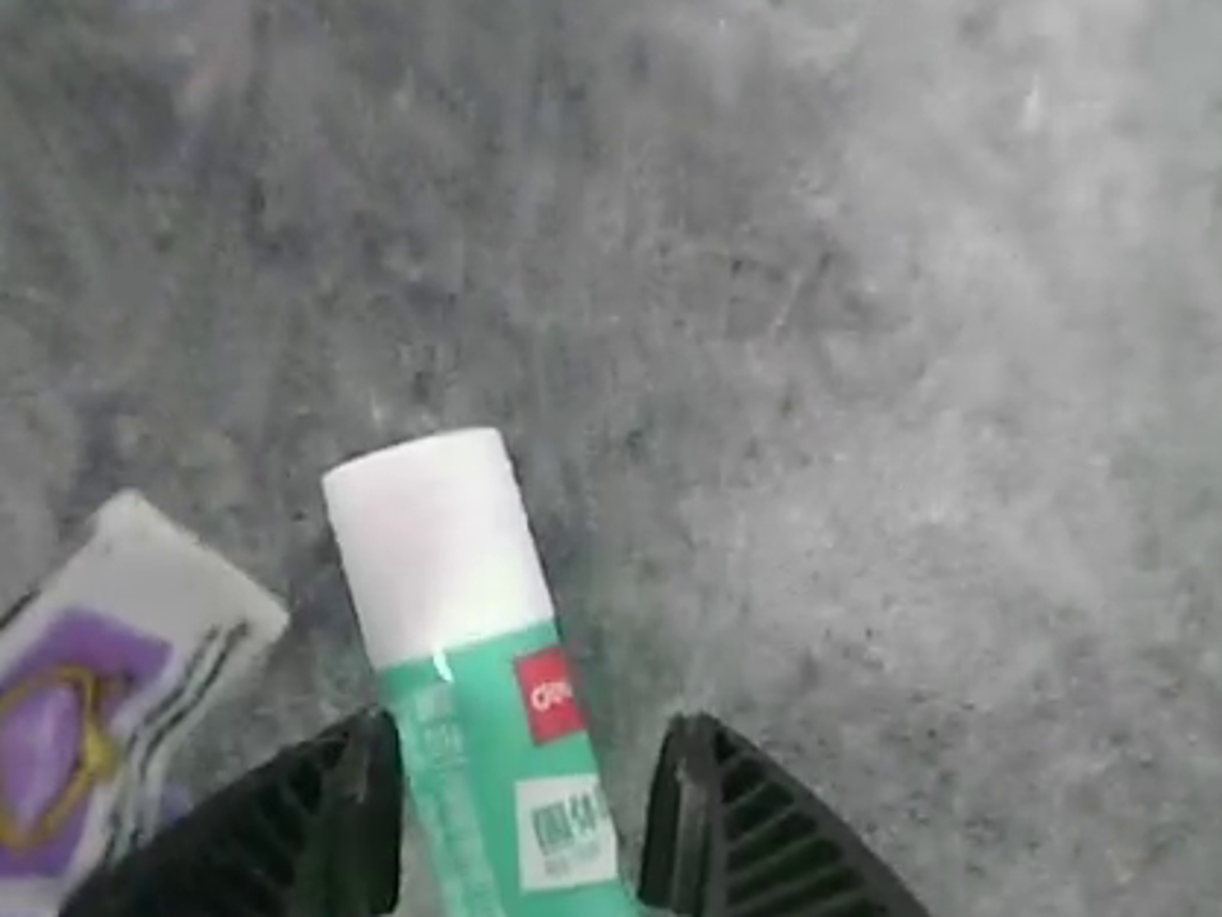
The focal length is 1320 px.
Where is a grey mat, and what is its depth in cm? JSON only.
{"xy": [950, 279], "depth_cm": 14.9}
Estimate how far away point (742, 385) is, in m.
0.149
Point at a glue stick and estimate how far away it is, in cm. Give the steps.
Position in the image: (476, 722)
Edge pixels: (434, 868), (612, 817)
Size in the image = sqrt((612 - 434)**2 + (868 - 817)**2) = 185 px
Real size ~ 1.9 cm
Distance = focal length * real size / size in the image = 1320 * 1.9 / 185 = 13.6 cm
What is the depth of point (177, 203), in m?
0.153
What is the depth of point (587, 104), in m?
0.152
